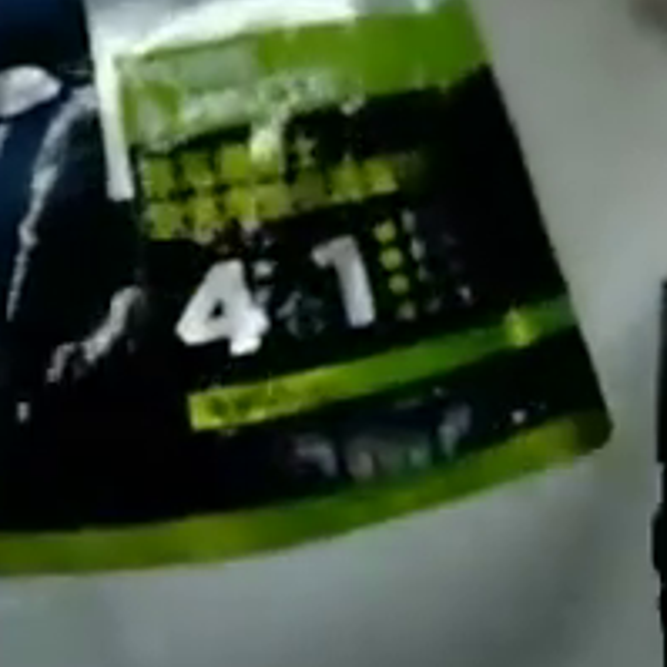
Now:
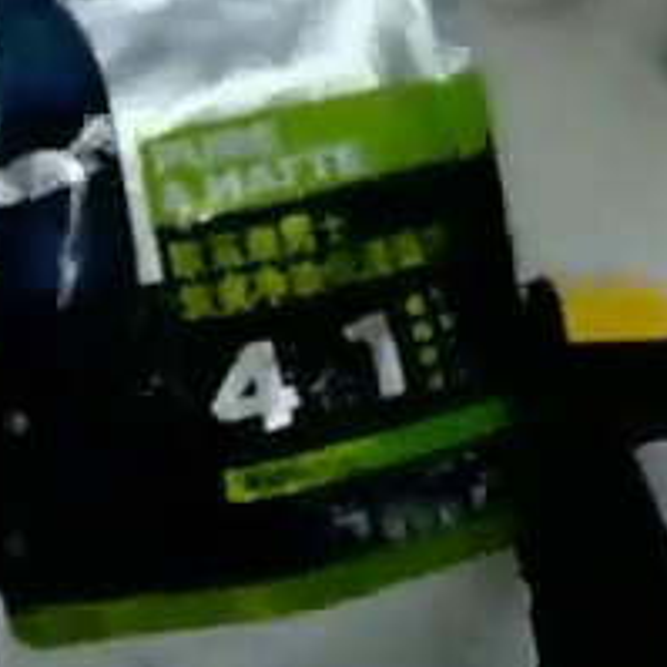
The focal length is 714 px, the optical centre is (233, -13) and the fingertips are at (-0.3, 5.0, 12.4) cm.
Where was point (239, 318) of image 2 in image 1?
[208, 238]
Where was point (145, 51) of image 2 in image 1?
out of view
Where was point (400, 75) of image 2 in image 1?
[379, 5]
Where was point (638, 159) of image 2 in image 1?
[616, 98]
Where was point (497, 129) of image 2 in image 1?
[479, 59]
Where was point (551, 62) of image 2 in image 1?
out of view
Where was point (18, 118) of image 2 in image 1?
out of view
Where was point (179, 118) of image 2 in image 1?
[156, 42]
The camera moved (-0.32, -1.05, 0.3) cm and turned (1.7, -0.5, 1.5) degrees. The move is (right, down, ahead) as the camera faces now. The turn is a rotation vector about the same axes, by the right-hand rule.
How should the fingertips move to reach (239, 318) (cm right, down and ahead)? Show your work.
Same point in image 1: (208, 238)
Lens distortion: too large to triangulate
Depth by eye ≈ 11.7 cm
Right of the camera ≈ 0.1 cm
Down from the camera ≈ 5.9 cm
Offset = (right, down, depth) - fingertips = (0.1, 5.9, 11.7) - (-0.3, 5.0, 12.4) = (0.4, 0.9, -0.7) cm
Would the fingertips close on that exact spot? yes
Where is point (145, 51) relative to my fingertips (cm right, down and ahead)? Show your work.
Same point in image 1: out of view, so can't triangulate
Depth by eye ≈ 14.9 cm
Right of the camera = (x - centre x) × depth / focal length = (145 - 233) × 14.9 / 714 = -1.8 cm
Down from the camera = (y - centre y) × depth / focal length = (51 - (-13)) × 14.9 / 714 = 1.3 cm
Offset = (right, down, depth) - fingertips = (-1.8, 1.3, 14.9) - (-0.3, 5.0, 12.4) = (-1.5, -3.7, 2.5) cm
Would the fingertips close on that exact spot? no
